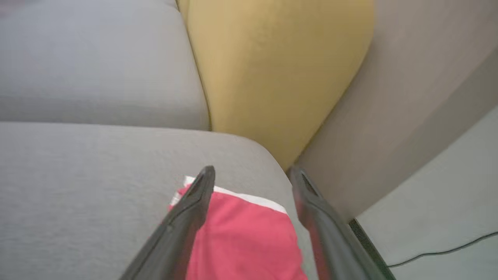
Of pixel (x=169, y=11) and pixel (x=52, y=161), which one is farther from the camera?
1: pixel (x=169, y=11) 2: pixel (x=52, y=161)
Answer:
1
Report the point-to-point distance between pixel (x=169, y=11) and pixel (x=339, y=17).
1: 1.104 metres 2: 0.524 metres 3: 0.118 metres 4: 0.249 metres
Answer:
1
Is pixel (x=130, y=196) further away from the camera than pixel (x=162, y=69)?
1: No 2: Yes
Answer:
1
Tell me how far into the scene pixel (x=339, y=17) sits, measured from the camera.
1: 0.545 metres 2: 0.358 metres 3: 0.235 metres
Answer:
2
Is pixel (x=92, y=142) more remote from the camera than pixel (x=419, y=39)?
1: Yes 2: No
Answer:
2
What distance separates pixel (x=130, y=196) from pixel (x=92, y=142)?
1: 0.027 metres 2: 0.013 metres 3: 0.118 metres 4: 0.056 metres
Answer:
3
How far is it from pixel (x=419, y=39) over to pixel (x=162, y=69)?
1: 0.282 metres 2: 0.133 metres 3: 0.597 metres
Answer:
3
